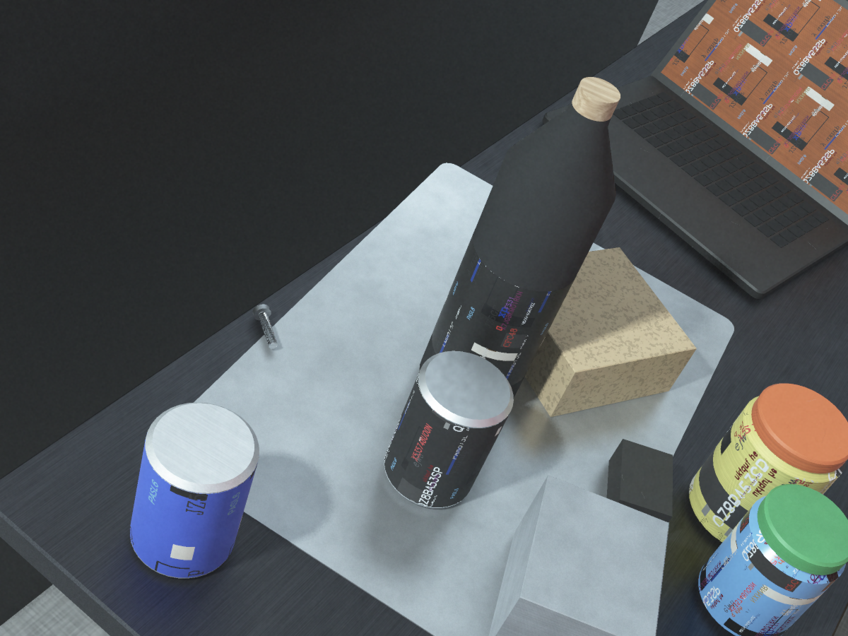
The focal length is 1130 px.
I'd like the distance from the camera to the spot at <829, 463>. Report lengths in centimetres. 86.8 cm
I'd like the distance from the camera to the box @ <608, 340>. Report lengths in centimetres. 99.4 cm
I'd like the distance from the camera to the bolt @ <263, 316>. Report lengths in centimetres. 96.9 cm
